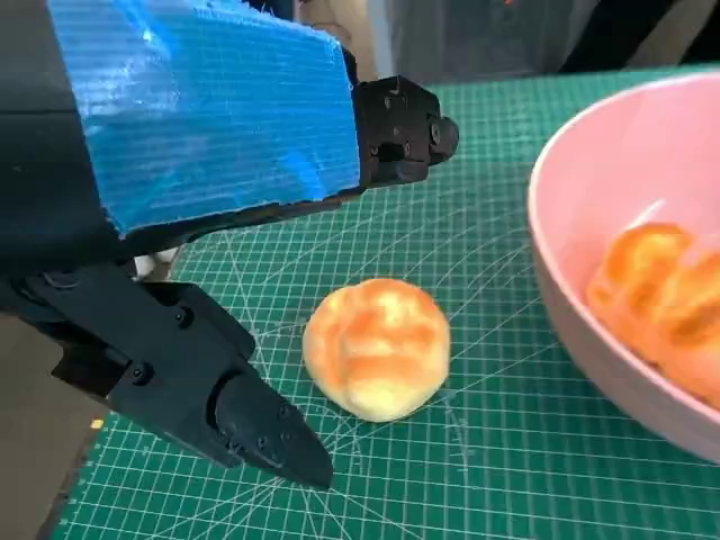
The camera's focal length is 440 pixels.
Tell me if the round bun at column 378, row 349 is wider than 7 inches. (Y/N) N
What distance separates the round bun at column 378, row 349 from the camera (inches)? 8.2
